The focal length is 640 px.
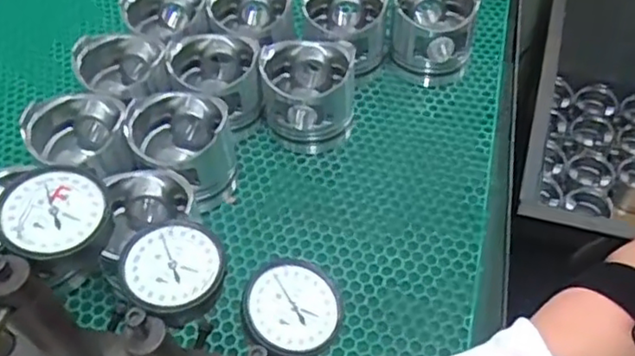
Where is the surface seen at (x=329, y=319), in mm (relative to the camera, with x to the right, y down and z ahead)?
(6, 77, 351)

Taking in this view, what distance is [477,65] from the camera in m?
0.786

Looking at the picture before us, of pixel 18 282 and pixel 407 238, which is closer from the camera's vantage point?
pixel 18 282

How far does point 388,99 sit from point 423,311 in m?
0.284

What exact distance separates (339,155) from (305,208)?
3.06 inches

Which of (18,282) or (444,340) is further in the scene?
(444,340)

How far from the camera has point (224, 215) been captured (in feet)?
2.041

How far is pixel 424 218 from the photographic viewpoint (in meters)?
0.622

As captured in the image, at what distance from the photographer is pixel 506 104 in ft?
2.427

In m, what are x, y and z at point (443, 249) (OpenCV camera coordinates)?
(0.116, 0.066, 0.591)

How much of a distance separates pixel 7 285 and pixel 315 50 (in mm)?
445

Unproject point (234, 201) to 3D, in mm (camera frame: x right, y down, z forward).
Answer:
(-82, 23, 633)

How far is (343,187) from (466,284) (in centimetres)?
15.7

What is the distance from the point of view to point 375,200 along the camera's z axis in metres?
0.631

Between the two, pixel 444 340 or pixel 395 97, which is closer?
pixel 444 340

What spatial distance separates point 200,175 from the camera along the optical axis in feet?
1.972

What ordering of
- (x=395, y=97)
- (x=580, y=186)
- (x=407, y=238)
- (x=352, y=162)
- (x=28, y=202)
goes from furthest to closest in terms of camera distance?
(x=580, y=186)
(x=395, y=97)
(x=352, y=162)
(x=407, y=238)
(x=28, y=202)

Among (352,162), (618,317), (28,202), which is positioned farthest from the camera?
(352,162)

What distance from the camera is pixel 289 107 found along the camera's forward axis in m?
0.641

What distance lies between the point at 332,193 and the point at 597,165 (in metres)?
1.095

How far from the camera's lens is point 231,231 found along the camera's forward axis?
61.0 centimetres

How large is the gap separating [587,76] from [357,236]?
4.370 feet

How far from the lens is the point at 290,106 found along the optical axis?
639 millimetres
